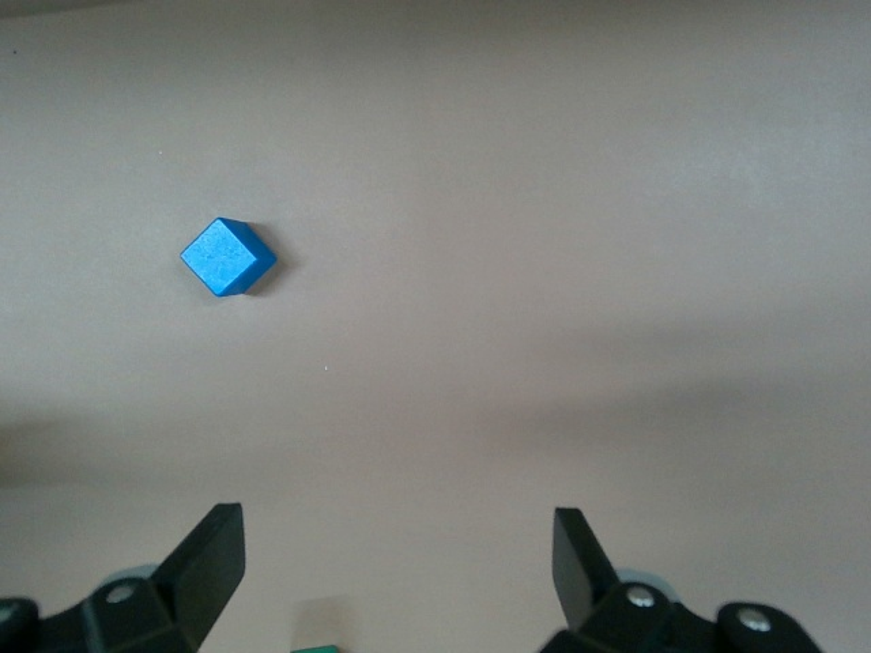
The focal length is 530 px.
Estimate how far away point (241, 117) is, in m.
0.471
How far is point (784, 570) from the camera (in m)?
0.513
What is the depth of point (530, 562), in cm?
51.9
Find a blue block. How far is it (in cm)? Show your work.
Pixel: (227, 256)
Edges: (202, 282), (255, 232)
Size in the image = sqrt((255 - 202)^2 + (282 - 232)^2) = 73 px
True size: about 6.6 cm
Distance from the camera = focal length * true size / size in the image = 530 * 6.6 / 73 = 47.9 cm
